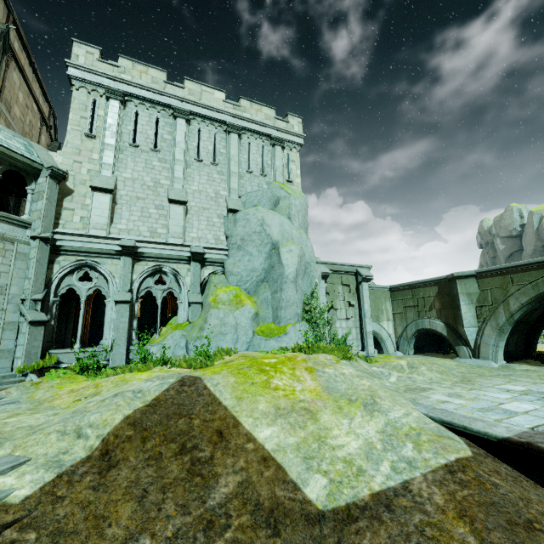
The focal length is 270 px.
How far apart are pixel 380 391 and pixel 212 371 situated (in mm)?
5080

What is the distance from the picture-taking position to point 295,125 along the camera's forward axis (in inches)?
770

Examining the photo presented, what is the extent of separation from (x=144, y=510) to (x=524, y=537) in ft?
17.5

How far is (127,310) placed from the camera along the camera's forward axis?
12281 millimetres

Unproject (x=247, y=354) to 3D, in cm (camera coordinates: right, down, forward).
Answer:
(-97, 331, 1085)

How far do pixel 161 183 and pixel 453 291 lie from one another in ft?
57.7

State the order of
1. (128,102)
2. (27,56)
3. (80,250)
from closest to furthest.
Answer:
(80,250), (128,102), (27,56)

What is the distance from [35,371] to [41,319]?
1.95 m

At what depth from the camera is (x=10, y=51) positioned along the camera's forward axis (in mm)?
16250

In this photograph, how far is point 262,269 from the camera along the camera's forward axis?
47.2 feet

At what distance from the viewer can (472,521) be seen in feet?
12.8

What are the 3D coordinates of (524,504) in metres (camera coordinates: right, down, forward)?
(3.96, 3.64, 4.26)

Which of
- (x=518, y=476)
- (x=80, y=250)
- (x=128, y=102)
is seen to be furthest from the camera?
(x=128, y=102)

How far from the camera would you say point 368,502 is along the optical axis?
4.44 meters

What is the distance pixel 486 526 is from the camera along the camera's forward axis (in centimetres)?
382

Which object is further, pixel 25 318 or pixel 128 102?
pixel 128 102

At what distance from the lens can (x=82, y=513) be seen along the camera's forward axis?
3861 millimetres

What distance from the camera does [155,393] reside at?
22.2 feet

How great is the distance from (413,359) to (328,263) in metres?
7.56

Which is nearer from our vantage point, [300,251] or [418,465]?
[418,465]

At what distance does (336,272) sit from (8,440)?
52.7 feet

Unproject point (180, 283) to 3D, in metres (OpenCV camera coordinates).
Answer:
(-4.73, 0.59, 14.08)

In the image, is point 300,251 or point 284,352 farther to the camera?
point 300,251
